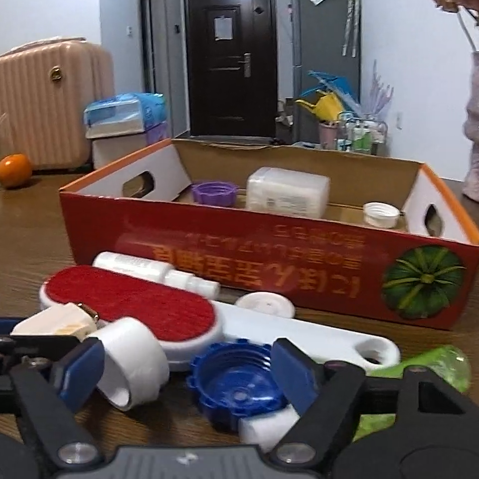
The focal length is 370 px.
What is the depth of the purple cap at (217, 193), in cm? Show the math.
Actual span ≈ 5.4 cm
Edges: (191, 191), (237, 196)
Span in pixels = √((237 − 191)² + (196 − 191)²) = 46 px
Depth = focal length × actual span / span in pixels = 370 × 5.4 / 46 = 43.4 cm
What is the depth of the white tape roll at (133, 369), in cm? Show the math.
Actual span ≈ 4.3 cm
Edges: (112, 322), (143, 404)
Span in pixels = √((143 − 112)² + (404 − 322)²) = 88 px
Depth = focal length × actual span / span in pixels = 370 × 4.3 / 88 = 18.1 cm
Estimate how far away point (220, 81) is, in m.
4.432
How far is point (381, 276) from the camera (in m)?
0.224
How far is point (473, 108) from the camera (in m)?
0.414
